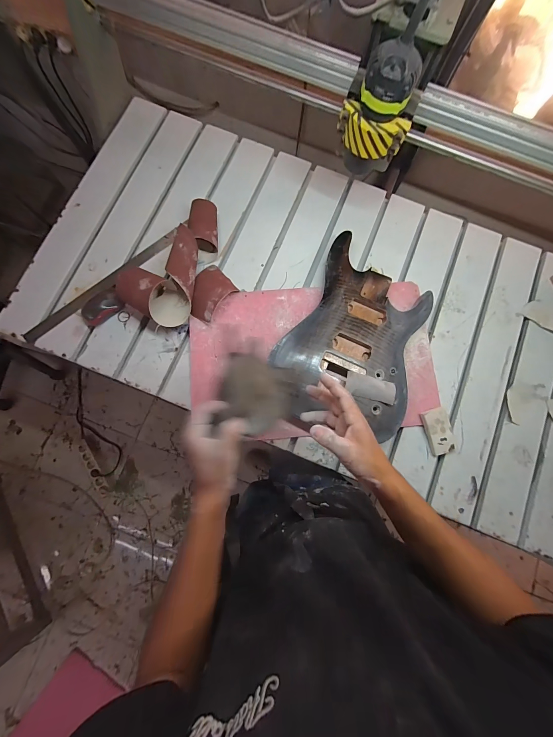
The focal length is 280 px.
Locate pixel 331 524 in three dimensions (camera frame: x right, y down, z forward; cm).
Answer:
(8.2, 23.2, 41.4)

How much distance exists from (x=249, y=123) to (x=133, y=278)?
653 millimetres

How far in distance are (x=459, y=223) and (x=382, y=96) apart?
0.417 metres

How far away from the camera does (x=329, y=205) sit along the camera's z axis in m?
0.693

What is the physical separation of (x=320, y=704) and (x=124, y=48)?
4.411ft

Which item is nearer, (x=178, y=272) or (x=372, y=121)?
(x=372, y=121)

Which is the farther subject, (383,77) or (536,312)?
(536,312)

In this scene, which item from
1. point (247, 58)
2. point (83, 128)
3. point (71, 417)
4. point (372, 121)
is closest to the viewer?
point (372, 121)

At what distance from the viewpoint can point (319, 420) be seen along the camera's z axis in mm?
437

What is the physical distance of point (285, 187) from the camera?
0.711 metres

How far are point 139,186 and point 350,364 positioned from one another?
0.672 meters

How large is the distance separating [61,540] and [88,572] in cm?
20.6

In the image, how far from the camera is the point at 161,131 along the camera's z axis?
2.314 ft

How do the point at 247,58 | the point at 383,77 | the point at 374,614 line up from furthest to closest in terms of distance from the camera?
1. the point at 247,58
2. the point at 383,77
3. the point at 374,614

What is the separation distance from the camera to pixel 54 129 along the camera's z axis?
3.759ft

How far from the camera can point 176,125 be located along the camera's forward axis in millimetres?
714

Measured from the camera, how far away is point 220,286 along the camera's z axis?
0.622m

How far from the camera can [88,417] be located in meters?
1.379

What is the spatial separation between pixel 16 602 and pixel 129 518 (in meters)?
0.556

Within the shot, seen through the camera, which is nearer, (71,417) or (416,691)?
(416,691)

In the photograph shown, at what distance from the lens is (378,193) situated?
714 mm

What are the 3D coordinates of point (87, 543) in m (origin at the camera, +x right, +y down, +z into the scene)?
(-0.854, 0.792, 1.261)

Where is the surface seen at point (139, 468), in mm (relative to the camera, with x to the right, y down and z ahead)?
(-660, 481, 1344)
